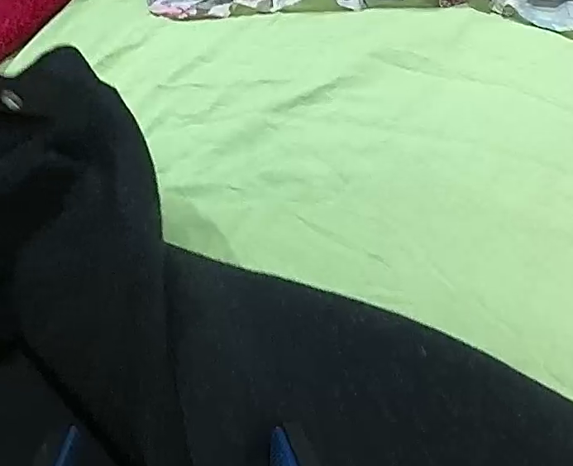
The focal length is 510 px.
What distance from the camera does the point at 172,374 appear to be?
14.4 cm

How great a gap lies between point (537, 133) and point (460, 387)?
0.150 metres

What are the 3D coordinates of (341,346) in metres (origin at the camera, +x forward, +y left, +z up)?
(0.153, -0.017, -0.034)

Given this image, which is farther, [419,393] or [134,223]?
[134,223]

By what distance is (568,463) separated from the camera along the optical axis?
0.387 feet

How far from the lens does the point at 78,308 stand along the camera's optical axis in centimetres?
16.4

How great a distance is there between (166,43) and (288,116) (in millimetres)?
147

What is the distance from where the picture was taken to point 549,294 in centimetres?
17.8

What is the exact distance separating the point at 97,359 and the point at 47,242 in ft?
0.173

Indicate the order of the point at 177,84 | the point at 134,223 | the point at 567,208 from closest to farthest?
the point at 134,223 < the point at 567,208 < the point at 177,84

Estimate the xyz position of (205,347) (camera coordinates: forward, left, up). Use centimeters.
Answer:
(15.2, 2.5, -3.5)

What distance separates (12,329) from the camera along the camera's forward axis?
0.182 m

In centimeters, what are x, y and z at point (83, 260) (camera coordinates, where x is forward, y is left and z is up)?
(16.9, 7.1, -0.9)

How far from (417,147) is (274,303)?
0.382 ft

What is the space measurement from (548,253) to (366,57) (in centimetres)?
15.8

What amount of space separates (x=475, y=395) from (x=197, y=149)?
0.616 ft

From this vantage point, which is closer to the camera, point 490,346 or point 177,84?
point 490,346

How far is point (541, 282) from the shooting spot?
7.18 inches

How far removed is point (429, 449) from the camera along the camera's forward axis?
0.423 ft

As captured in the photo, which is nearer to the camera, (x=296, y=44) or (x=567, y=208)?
(x=567, y=208)

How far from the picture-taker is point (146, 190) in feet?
0.560

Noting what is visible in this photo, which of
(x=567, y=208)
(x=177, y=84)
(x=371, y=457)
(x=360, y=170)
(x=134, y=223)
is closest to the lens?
(x=371, y=457)

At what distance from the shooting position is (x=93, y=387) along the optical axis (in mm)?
154
